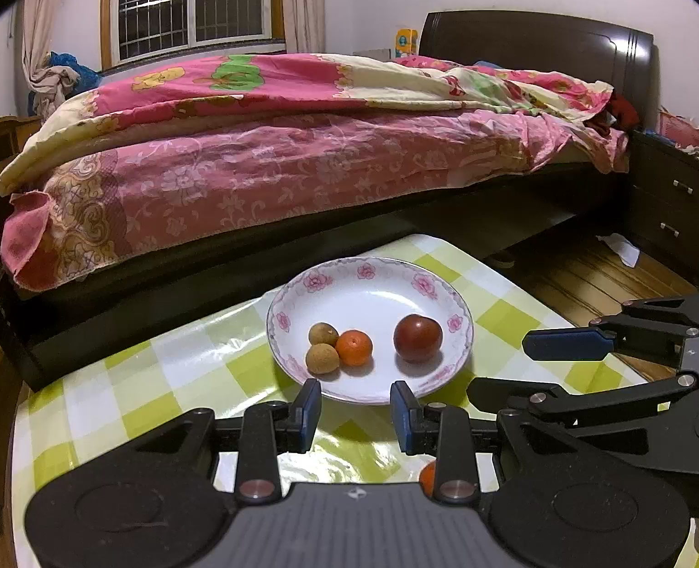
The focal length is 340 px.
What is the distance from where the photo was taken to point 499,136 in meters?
0.491

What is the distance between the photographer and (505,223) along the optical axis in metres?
0.599

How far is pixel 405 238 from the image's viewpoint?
44.8 cm

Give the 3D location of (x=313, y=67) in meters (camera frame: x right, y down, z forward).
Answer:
(-0.051, -0.297, 0.396)

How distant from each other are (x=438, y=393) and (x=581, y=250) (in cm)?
107.1

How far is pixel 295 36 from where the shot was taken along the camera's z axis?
85.26 inches

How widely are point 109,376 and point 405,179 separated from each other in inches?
16.18

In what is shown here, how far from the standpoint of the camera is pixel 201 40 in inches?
81.40

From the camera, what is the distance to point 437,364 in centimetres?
27.4

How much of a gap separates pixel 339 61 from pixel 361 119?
0.441 feet

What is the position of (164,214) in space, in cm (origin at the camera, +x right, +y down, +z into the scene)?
(-17.4, -6.7, 28.3)

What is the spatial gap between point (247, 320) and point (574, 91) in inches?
58.85

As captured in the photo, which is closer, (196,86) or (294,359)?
(294,359)

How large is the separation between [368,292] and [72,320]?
0.312 metres

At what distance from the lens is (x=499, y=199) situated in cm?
55.0

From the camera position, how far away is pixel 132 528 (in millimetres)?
36

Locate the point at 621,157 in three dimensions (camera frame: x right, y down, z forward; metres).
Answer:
(0.990, -0.489, 0.889)

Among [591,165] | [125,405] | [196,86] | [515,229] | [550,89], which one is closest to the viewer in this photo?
[125,405]

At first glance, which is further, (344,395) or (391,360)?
(391,360)

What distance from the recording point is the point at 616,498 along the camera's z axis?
3.9 centimetres

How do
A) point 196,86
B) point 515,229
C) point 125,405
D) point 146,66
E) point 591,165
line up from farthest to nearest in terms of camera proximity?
point 146,66 > point 591,165 > point 515,229 > point 196,86 > point 125,405

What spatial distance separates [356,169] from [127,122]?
26.5 centimetres

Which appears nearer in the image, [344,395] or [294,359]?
[344,395]
